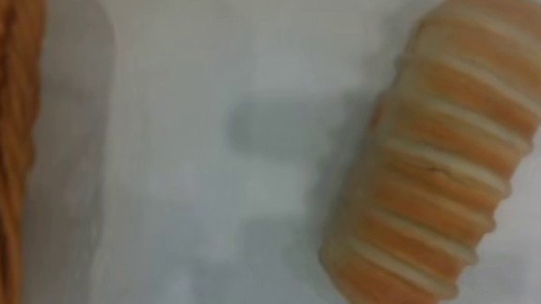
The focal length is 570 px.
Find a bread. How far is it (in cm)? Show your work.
Location: (437, 173)
Opposite edges: (370, 121), (510, 188)
Size in the image = sqrt((510 - 370)**2 + (188 - 121)**2) = 155 px
True size ~ 6.2 cm
Depth = focal length * true size / size in the image = 570 * 6.2 / 155 = 22.8 cm
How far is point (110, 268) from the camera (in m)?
0.263
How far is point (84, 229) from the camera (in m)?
0.261
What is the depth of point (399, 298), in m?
0.230
